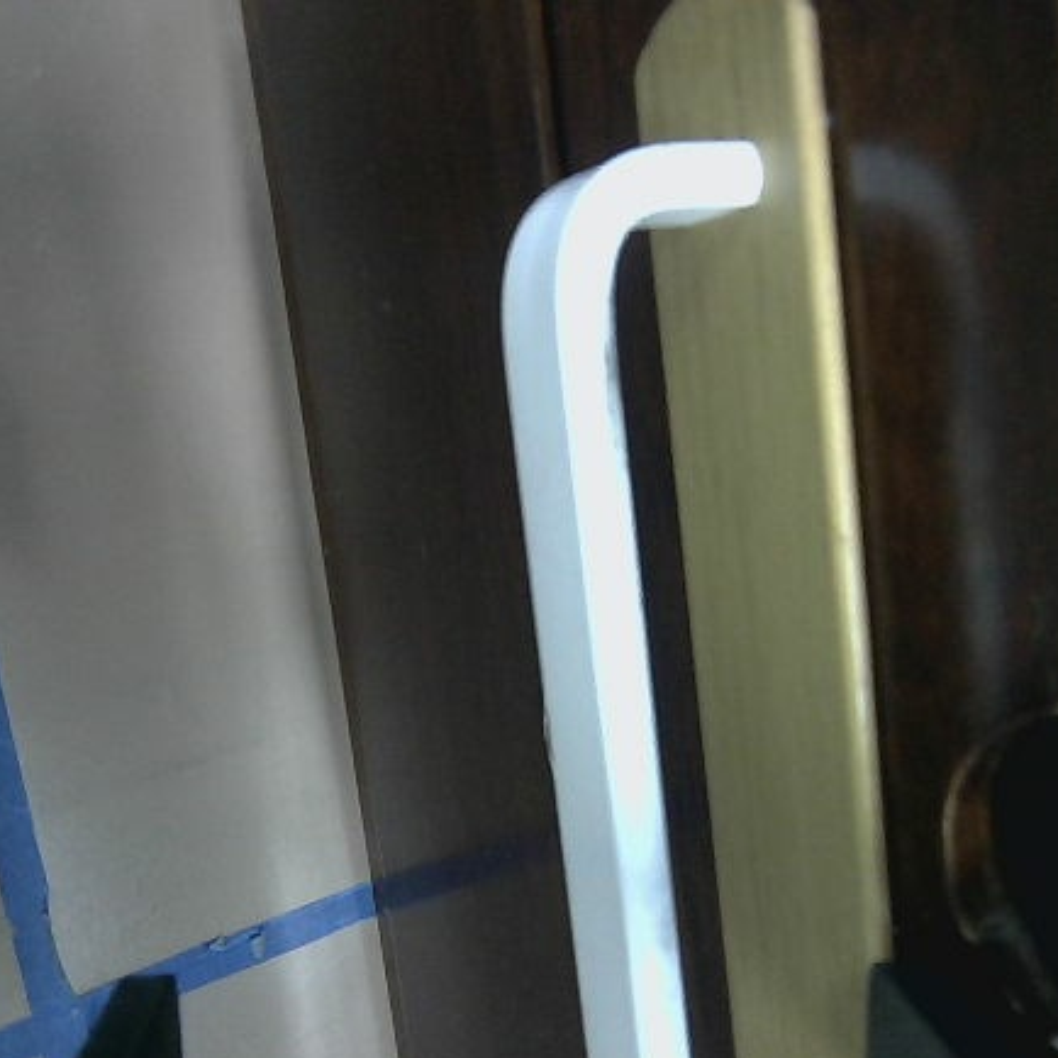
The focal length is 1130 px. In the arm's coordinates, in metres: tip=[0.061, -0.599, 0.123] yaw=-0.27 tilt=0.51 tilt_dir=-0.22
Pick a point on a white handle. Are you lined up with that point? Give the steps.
White handle: pixel (583, 686)
Where the gripper would land: (515, 993)
Error right in the picture ≈ -0.005 m (measured parallel to the ground, though from here the point appears right of the landing spot)
Error up in the picture ≈ 0.048 m
Picture right, in the arm's axes = (cos(yaw), sin(yaw)) = (cos(-0.27), sin(-0.27)) = (0.964, -0.267)
Picture up, in the arm's axes = (-sin(yaw), cos(yaw)) = (0.267, 0.964)
Move = error right × picture right + error up × picture up = -0.005 × (0.964, -0.267) + 0.048 × (0.267, 0.964) = (0.008, 0.048) m
Goal = tip + move = (0.061, -0.599) + (0.008, 0.048) = (0.069, -0.551) m
Length of the move = √(0.008² + 0.048²) = 0.049 m
Lined up (within 0.02 m)? 0.049 ≥ 0.02, so no
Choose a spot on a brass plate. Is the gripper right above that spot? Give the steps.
Brass plate: pixel (764, 608)
Where the gripper would land: (515, 993)
Error right in the picture ≈ 0.020 m
Error up in the picture ≈ 0.056 m
Picture right, in the arm's axes = (cos(yaw), sin(yaw)) = (cos(-0.27), sin(-0.27)) = (0.964, -0.267)
Picture up, in the arm's axes = (-sin(yaw), cos(yaw)) = (0.267, 0.964)
Move = error right × picture right + error up × picture up = 0.020 × (0.964, -0.267) + 0.056 × (0.267, 0.964) = (0.034, 0.049) m
Goal = tip + move = (0.061, -0.599) + (0.034, 0.049) = (0.095, -0.550) m
Length of the move = √(0.034² + 0.049²) = 0.060 m
Lined up (within 0.02 m)? 0.060 ≥ 0.02, so no
